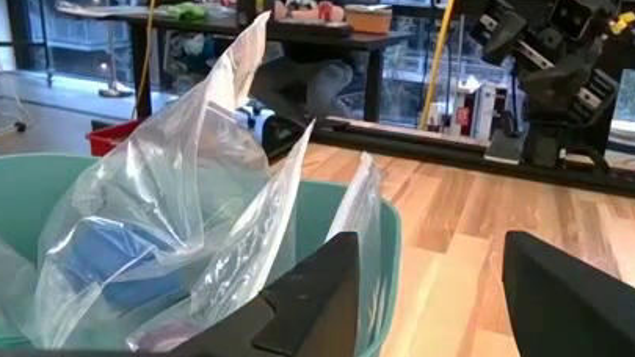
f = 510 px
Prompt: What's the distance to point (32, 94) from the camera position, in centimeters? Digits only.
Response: 322.2

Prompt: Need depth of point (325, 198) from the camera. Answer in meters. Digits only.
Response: 0.332

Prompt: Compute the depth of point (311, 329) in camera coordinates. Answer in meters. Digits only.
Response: 0.067

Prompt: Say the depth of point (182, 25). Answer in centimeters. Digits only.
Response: 221.7

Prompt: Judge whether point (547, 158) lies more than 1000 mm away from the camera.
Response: no

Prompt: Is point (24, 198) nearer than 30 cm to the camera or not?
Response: no

